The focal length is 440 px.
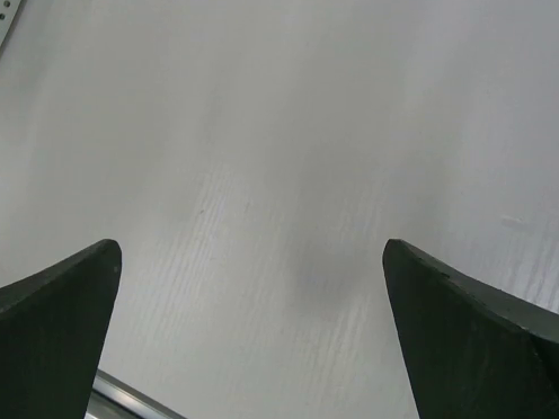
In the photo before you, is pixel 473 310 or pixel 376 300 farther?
pixel 376 300

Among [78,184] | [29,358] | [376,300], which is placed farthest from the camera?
[78,184]

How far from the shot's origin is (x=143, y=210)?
300 mm

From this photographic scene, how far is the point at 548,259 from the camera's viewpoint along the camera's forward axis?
22.4 cm

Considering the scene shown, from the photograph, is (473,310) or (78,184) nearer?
(473,310)

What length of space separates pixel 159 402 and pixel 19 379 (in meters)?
0.22

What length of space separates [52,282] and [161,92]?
226 millimetres

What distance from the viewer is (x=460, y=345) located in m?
0.10

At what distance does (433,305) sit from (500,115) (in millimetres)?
163

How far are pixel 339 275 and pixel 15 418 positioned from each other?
19.0cm

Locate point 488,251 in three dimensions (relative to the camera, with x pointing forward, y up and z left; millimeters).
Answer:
(232, -22, -108)

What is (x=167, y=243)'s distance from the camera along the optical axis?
292 mm

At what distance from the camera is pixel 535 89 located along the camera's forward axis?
230mm

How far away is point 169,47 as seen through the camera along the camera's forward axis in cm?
30.4

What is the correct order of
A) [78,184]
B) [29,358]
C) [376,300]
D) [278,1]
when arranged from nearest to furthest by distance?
[29,358] → [376,300] → [278,1] → [78,184]

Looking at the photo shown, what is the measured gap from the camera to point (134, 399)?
29.1cm

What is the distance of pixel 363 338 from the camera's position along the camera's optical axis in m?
0.25

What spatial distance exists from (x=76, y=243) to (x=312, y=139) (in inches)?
7.39

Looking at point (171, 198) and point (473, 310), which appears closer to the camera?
point (473, 310)

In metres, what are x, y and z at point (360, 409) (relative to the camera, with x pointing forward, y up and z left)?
(0.246, -0.109, -0.044)

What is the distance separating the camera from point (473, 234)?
235mm

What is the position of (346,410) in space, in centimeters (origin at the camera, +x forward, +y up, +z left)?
(24.8, -11.0, -3.7)
